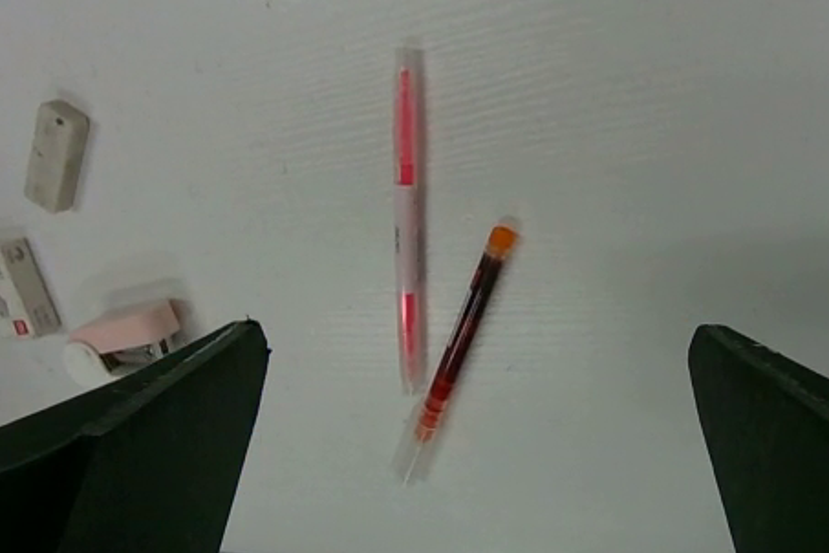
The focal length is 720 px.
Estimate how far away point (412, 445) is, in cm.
34.5
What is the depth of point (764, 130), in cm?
24.6
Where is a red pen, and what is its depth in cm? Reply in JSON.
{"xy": [409, 86], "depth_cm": 28.2}
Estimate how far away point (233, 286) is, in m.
0.347
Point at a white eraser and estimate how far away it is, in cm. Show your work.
Pixel: (63, 127)
Endpoints: (32, 151), (81, 160)
Span in pixels = √((81 - 32)² + (160 - 151)²) = 50 px
True span ≈ 2.4 cm
Distance from the camera = focal length × true span / span in pixels = 720 × 2.4 / 50 = 34.6 cm
